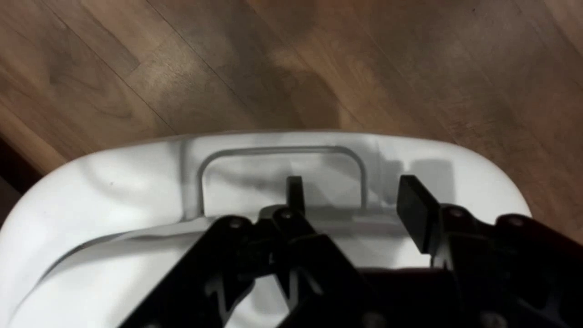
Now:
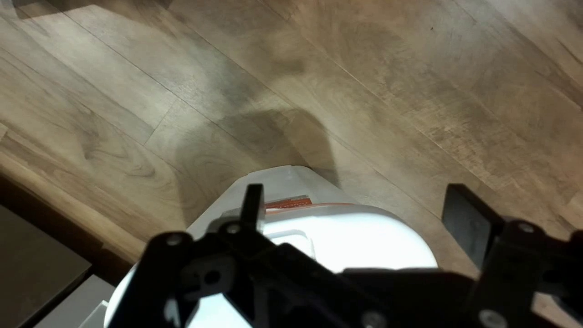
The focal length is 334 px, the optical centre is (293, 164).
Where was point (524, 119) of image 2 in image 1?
[551, 129]
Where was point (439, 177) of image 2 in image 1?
hidden
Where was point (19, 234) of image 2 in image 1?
out of view
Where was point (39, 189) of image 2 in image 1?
out of view
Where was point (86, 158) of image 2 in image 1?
[51, 82]
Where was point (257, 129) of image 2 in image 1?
[260, 86]
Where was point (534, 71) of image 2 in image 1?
[571, 79]
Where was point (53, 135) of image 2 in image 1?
[15, 46]
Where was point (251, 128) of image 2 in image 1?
[253, 83]
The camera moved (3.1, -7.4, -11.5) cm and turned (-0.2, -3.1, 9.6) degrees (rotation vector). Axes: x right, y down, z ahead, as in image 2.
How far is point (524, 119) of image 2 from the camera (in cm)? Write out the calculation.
Same point in image 1: (551, 129)
Lens distortion: small
Corrected for the turn = (551, 129) rotated by (0.2, 3.1, -9.6) degrees = (571, 80)
Shift in x = 571 - 524 = 47 px
Pixels from centre = 571 - 293 = 278 px
Depth = (focal length × move right - pixels from centre × move ahead) / shift = (334 × 3.1 - 278 × (-11.5)) / 47 = (1035.4 - (-3197)) / 47 = 4232.4 / 47 = 90.1 cm
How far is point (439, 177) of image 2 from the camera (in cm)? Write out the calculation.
Same point in image 1: hidden, so can't triangulate
Estimated depth ≈ 90.2 cm
